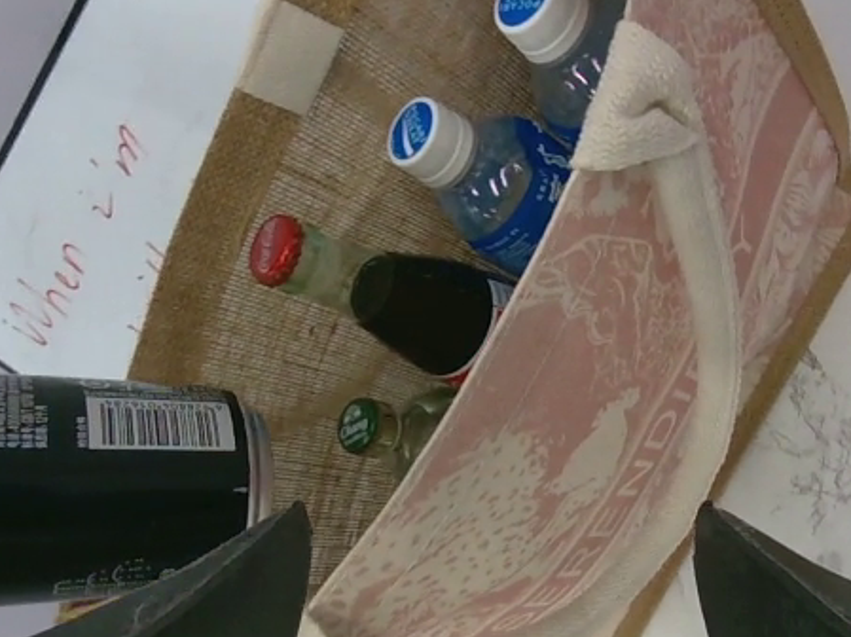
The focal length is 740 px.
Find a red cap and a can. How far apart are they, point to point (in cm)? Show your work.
Red cap: at (275, 251), depth ≈ 27.3 cm
Can: at (55, 488), depth ≈ 16.1 cm
Difference across the image ≈ 7.9 cm
Depth difference = 27.3 - 16.1 = 11.2 cm
Distance = sqrt(difference across the image^2 + depth difference^2) = sqrt(7.9^2 + 11.2^2) = 13.7 cm
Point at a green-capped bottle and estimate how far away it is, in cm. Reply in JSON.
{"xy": [372, 429], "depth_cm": 34.0}
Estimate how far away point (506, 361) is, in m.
0.197
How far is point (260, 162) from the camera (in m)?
0.307
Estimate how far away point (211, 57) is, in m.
0.439
